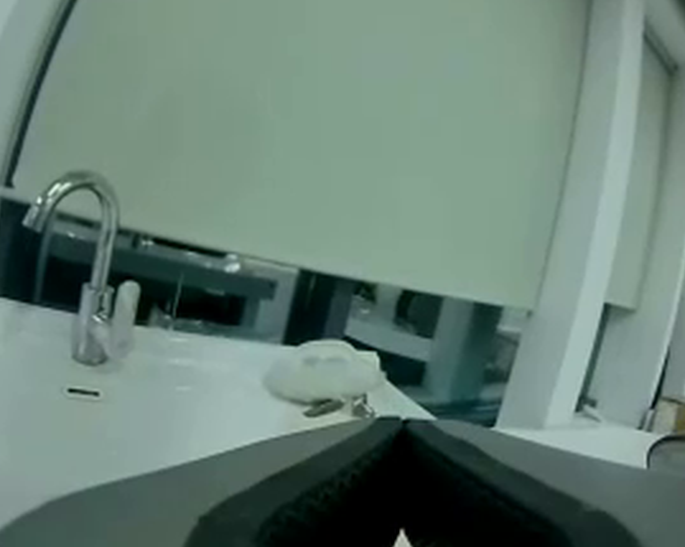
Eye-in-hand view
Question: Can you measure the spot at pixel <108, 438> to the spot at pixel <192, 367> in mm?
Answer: 186

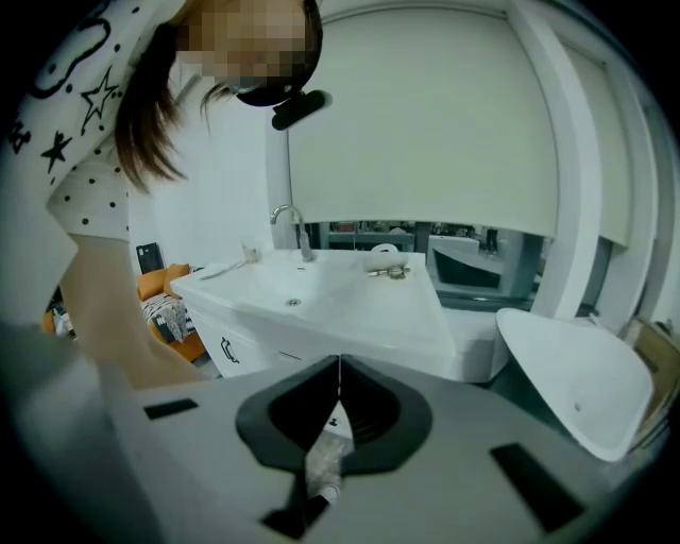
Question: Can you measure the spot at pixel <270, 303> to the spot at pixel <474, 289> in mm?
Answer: 1429

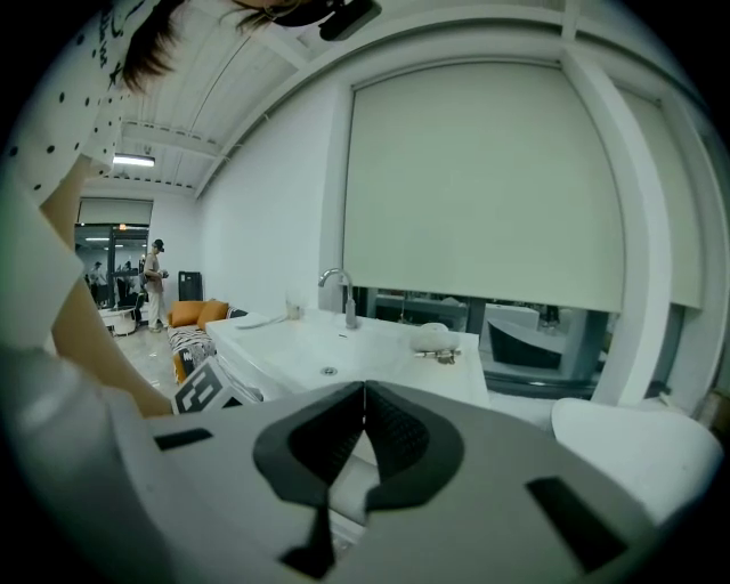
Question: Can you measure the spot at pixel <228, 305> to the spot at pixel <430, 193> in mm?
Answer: 2037

